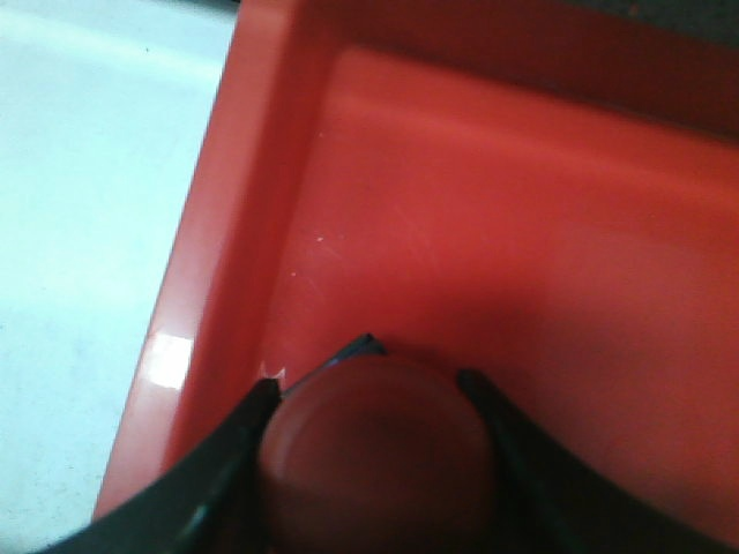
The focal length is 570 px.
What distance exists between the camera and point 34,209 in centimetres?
16.1

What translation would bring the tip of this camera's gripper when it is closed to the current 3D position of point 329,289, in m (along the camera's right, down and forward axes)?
(-0.014, -0.025, 0.049)

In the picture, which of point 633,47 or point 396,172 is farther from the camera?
point 396,172

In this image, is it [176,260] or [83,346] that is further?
[83,346]

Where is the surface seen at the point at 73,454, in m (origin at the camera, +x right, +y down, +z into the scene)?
(-0.079, 0.051, 0.154)

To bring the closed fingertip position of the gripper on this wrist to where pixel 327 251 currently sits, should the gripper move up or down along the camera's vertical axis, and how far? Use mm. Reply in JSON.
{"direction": "up", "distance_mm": 36}

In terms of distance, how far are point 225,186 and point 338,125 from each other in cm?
4.9

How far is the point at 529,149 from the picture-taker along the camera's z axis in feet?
0.577

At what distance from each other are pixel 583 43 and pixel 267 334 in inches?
4.56

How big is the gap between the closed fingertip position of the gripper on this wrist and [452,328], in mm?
57

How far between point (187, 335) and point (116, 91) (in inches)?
3.24

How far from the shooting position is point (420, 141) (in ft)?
0.568

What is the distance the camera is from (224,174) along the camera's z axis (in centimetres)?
13.8

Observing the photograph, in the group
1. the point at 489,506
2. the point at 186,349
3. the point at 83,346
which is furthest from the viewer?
the point at 83,346

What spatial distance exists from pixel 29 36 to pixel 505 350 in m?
0.167

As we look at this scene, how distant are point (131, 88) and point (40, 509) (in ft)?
0.390

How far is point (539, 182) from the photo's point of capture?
175 mm

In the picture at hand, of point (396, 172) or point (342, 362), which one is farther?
point (396, 172)

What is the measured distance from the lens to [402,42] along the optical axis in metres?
0.168

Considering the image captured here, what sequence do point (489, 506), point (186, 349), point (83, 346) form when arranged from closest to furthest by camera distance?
point (489, 506) → point (186, 349) → point (83, 346)

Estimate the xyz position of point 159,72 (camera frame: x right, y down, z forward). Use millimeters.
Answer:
(-61, -57, 170)

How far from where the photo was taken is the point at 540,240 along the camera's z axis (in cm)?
17.3

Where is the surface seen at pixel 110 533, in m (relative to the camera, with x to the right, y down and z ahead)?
(-0.029, 0.031, 0.065)

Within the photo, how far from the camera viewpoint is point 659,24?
0.137 meters

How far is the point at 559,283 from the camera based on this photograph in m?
0.172

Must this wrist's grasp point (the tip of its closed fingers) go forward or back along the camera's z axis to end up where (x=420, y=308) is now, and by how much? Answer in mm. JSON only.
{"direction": "forward", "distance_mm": 51}

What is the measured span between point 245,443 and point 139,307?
8.8cm
